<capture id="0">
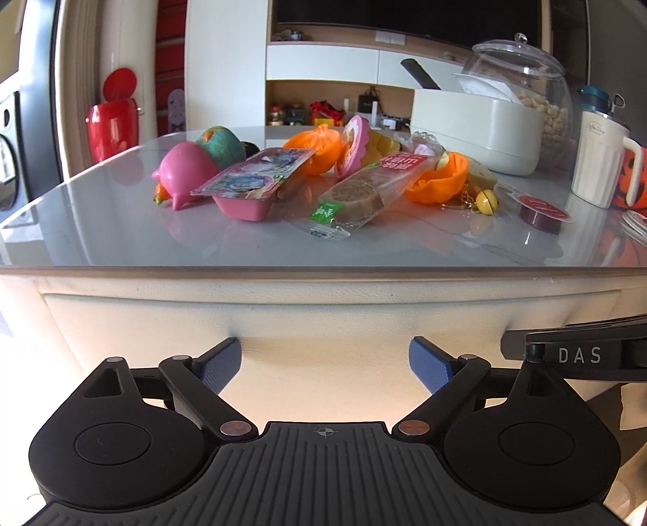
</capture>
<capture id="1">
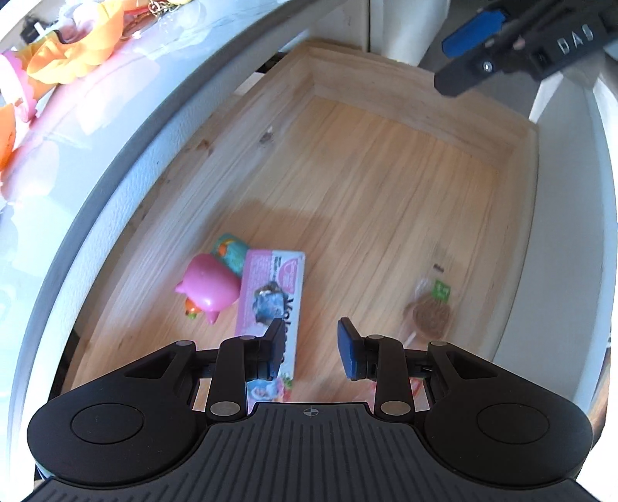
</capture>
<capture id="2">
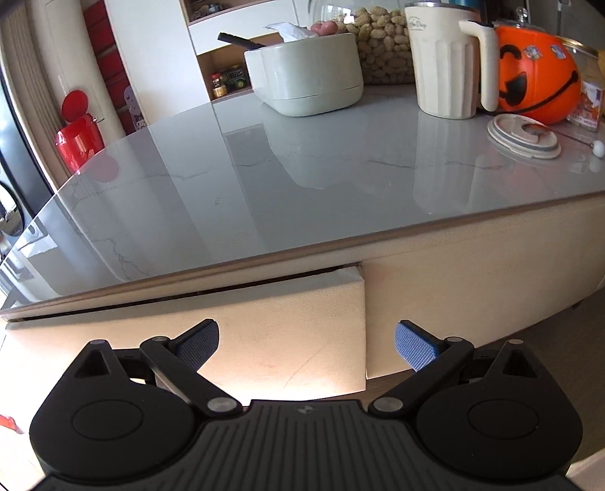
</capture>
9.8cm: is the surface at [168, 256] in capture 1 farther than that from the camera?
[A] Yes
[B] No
[A]

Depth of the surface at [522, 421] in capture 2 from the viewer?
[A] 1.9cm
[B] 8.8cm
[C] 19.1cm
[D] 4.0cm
[D]

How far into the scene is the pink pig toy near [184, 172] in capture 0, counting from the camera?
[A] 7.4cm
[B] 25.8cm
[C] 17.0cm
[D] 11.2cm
[C]

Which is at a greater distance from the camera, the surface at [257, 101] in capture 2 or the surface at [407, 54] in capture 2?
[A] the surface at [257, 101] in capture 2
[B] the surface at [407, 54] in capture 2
[A]

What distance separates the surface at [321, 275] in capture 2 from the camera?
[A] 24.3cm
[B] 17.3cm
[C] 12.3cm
[B]

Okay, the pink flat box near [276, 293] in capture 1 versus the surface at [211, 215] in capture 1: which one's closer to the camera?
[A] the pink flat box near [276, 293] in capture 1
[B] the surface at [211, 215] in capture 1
[A]

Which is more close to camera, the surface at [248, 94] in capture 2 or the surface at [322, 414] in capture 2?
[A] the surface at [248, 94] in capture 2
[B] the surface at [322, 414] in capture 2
[B]

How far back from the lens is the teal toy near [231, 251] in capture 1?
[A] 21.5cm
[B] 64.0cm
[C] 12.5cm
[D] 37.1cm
[A]

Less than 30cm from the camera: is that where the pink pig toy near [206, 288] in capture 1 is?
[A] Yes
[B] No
[A]

